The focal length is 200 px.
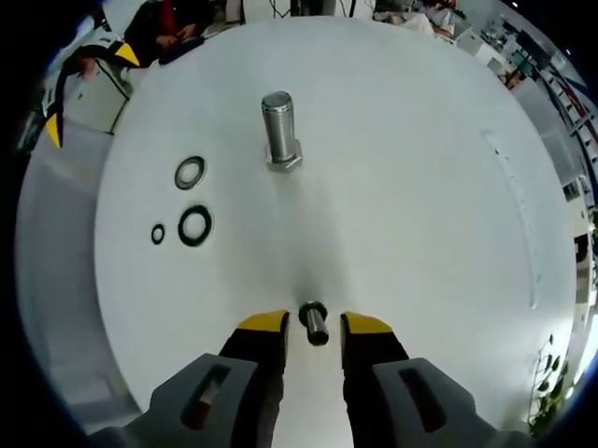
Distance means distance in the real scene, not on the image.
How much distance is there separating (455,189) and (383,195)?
3.57 inches

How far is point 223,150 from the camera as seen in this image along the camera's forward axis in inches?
6.42

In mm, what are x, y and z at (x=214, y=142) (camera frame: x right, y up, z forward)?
(-90, 84, 166)

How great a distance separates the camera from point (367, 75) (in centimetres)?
19.7

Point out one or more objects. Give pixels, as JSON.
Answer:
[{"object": "small bolt", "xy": [313, 320]}]

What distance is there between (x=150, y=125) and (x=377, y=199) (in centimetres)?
29.0

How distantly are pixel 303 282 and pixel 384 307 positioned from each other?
6.5 centimetres

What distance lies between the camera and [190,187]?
0.154m

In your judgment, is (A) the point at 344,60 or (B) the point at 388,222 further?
(A) the point at 344,60

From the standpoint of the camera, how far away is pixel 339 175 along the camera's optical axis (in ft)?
0.519

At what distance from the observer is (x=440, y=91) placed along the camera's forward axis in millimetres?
203

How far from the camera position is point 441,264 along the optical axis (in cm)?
14.2

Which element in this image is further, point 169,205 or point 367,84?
point 367,84

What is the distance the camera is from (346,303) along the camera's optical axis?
135mm

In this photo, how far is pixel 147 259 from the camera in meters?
0.138

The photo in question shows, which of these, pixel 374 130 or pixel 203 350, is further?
pixel 374 130

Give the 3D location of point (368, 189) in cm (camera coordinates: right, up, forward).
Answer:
(5.1, 3.2, 15.6)

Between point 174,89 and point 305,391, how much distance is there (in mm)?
403
